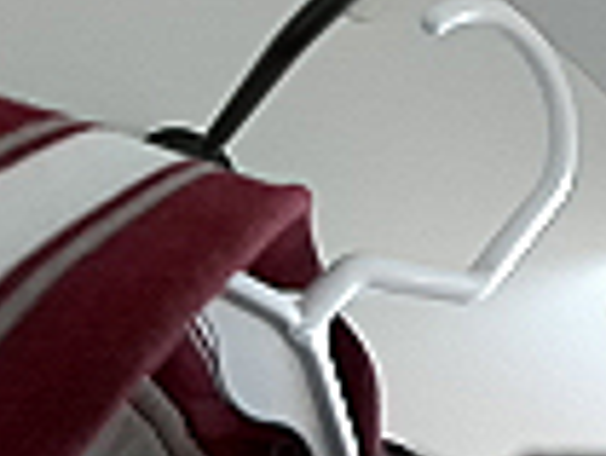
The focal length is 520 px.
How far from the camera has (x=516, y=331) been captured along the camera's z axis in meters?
0.270

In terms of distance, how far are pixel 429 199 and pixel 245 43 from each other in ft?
0.401

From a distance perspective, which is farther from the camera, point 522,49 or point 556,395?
point 522,49

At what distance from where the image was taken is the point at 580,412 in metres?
0.273

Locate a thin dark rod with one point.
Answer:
(285,43)

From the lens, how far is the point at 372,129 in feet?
0.908

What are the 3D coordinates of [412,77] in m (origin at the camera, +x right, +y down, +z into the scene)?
(0.061, -0.085, 0.306)

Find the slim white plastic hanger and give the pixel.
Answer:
(522,210)

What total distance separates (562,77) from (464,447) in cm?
26.0

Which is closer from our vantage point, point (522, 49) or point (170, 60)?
point (170, 60)

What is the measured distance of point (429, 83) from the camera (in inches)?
12.26

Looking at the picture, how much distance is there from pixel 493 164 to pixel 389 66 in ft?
0.268

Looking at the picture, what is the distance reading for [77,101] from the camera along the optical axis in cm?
19.8

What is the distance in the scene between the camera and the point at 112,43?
21.5cm

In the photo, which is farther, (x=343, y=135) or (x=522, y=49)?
(x=522, y=49)

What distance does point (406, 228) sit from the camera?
0.264 meters

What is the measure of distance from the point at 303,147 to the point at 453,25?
6.10 inches

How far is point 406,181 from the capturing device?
0.902ft

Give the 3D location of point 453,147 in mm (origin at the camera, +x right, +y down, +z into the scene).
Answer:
(82, -45, 302)
